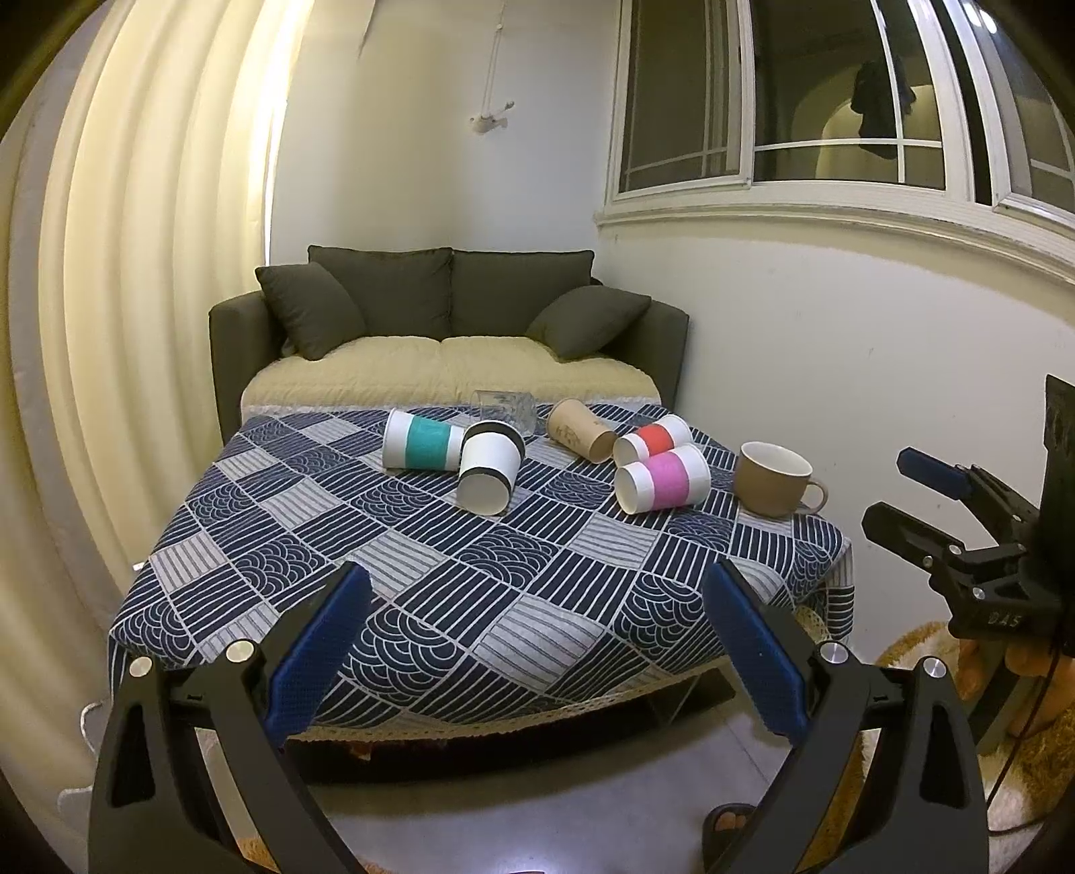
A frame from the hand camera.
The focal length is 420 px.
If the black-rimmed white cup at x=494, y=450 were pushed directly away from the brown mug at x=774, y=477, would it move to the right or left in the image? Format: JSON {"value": "left"}
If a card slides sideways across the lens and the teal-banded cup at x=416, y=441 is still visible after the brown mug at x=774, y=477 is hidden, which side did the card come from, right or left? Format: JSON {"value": "right"}
